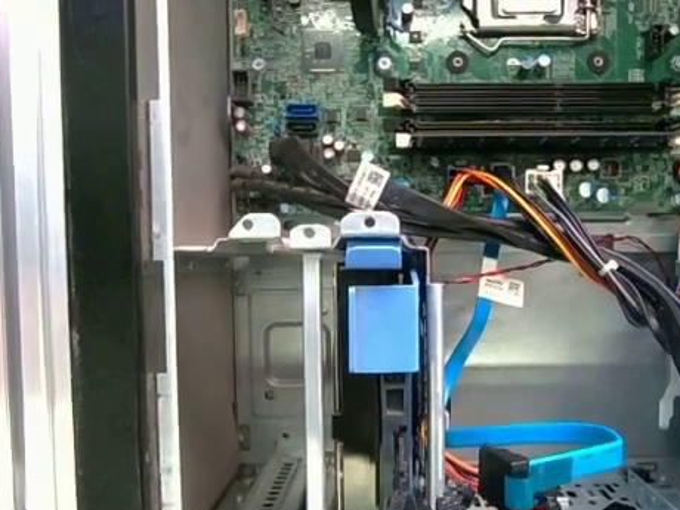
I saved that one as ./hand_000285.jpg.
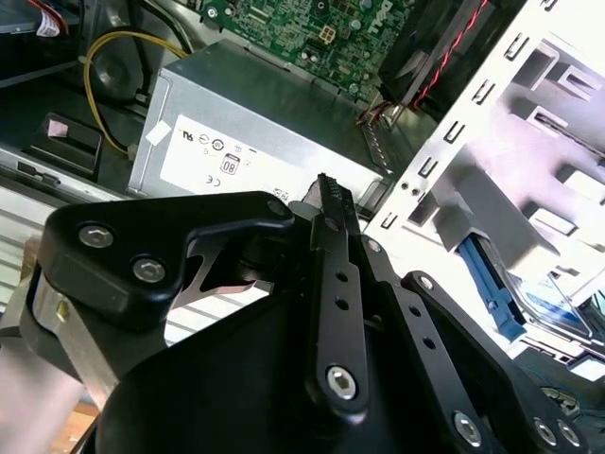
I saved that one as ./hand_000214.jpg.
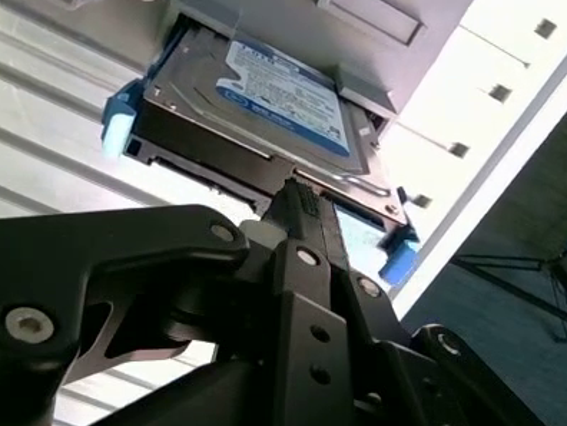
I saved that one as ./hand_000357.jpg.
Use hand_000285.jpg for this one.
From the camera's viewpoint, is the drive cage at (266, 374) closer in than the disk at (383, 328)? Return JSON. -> {"result": false}
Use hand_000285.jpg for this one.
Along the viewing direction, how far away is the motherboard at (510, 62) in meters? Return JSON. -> {"result_m": 0.309}
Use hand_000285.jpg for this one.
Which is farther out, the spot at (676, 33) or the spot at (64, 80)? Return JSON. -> {"result": "spot at (676, 33)"}
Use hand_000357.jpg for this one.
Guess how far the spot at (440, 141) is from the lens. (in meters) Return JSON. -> {"result_m": 0.354}
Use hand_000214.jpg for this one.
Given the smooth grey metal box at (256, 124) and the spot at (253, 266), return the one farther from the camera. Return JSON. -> {"result": "smooth grey metal box at (256, 124)"}
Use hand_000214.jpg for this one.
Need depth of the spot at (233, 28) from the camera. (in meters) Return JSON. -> {"result_m": 0.305}
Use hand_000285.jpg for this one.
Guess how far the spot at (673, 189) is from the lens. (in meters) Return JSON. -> {"result_m": 0.302}
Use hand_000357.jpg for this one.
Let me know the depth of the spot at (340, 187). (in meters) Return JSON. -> {"result_m": 0.200}
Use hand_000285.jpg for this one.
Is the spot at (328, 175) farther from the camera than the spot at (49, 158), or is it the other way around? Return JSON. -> {"result": "spot at (49, 158)"}
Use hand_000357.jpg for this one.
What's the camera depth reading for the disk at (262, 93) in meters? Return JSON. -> {"result_m": 0.236}
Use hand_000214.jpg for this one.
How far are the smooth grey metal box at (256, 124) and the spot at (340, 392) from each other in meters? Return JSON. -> {"result_m": 0.165}
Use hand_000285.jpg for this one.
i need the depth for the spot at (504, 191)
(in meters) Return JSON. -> {"result_m": 0.266}
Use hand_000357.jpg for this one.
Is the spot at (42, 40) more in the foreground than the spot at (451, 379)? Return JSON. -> {"result": false}
